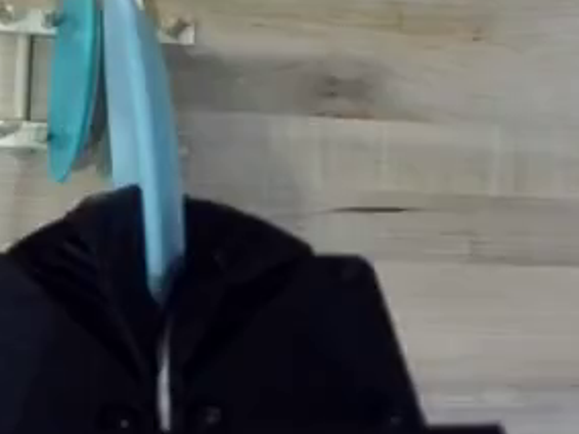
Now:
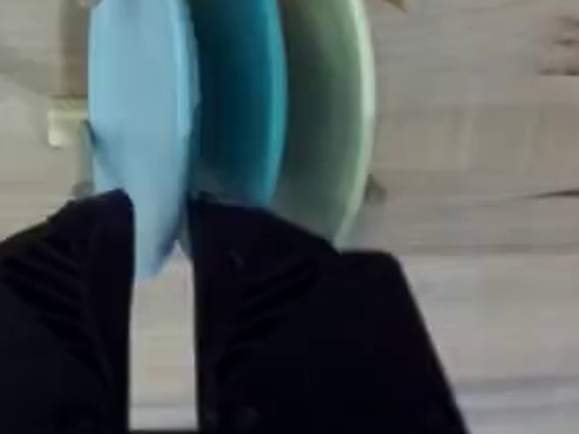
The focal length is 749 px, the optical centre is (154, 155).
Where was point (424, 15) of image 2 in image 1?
[230, 72]
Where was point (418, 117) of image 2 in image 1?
[236, 144]
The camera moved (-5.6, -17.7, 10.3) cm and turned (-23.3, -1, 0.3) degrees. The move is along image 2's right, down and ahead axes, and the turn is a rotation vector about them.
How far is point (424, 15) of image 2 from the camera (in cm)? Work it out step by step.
Match in image 1: (230, 72)
Lens distortion: small
Without the rotation = (230, 72) rotated by (23.3, 1, -0.3) degrees = (254, -272)
Shift in y = -272 - 15 = -287 px
Pixels from centre = -272 - 155 = -427 px
Depth = (focal length × move down - pixels from centre × move ahead) / shift = (749 × (-17.7) - (-427) × 10.3) / (-287) = (-13257.3 - (-4398.1)) / (-287) = -8859.2 / (-287) = 30.9 cm
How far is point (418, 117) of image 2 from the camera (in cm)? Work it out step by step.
Match in image 1: (236, 144)
Lens distortion: small
Without the rotation = (236, 144) rotated by (23.3, 1, -0.3) degrees = (257, -182)
Shift in y = -182 - 117 = -299 px
Pixels from centre = -182 - 155 = -337 px
Depth = (focal length × move down - pixels from centre × move ahead) / shift = (749 × (-17.7) - (-337) × 10.3) / (-299) = (-13257.3 - (-3471.1)) / (-299) = -9786.2 / (-299) = 32.7 cm
